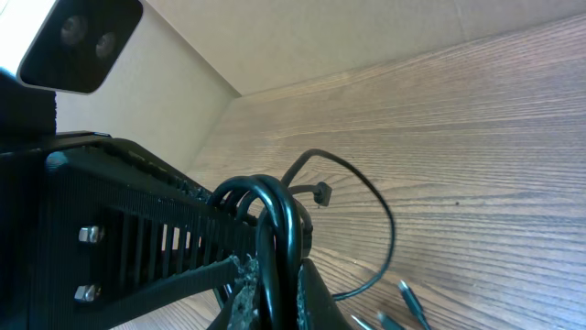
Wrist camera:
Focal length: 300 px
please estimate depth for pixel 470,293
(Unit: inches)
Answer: Roughly 11.2 in.
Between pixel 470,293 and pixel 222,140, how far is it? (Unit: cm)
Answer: Roughly 73.1 cm in a straight line.
